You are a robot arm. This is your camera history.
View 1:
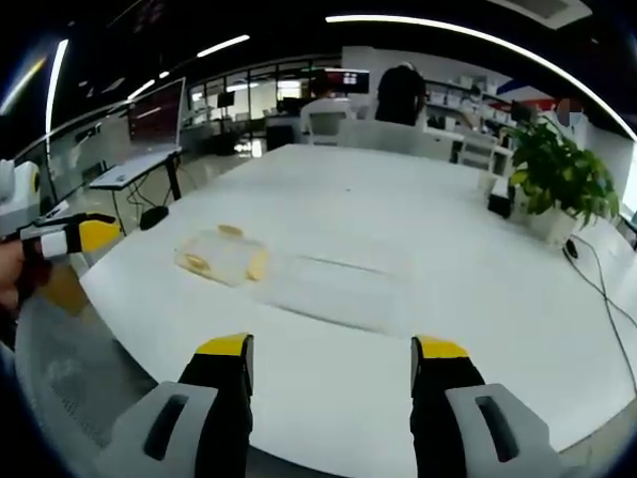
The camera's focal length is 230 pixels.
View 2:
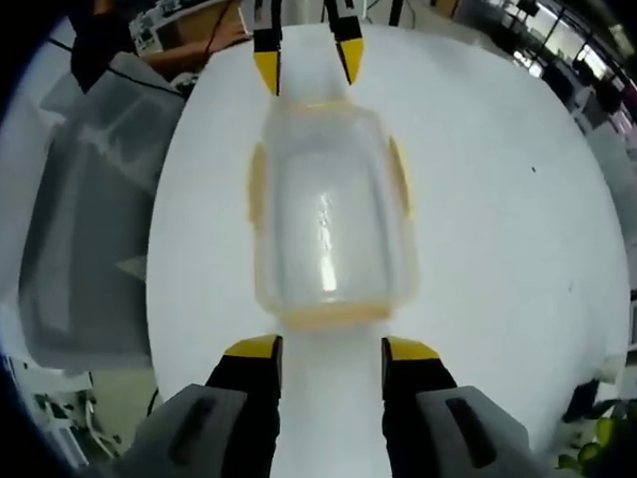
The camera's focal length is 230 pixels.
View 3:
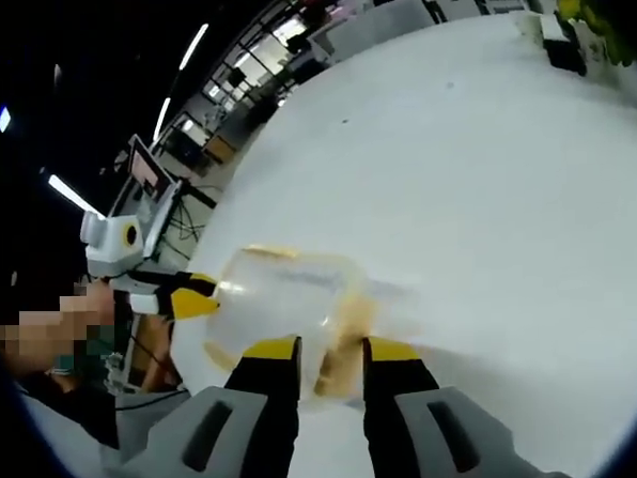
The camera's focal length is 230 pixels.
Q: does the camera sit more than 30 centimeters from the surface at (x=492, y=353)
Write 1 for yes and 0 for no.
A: 0
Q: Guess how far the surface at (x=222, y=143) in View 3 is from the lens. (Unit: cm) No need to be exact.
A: about 454 centimeters
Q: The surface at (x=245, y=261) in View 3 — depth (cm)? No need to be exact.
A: about 21 centimeters
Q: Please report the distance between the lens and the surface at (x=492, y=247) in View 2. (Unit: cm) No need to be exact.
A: about 21 centimeters
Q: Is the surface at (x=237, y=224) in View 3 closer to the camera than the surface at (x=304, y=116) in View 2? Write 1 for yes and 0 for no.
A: 0
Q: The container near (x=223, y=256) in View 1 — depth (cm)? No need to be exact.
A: about 38 centimeters
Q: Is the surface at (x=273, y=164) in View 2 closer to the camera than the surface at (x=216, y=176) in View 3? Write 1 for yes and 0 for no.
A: 1
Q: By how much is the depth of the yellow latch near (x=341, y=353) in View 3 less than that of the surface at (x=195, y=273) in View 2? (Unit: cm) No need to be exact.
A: 10 centimeters
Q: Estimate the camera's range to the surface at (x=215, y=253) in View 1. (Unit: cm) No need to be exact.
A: about 38 centimeters
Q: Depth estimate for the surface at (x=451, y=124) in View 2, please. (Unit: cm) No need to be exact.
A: about 26 centimeters
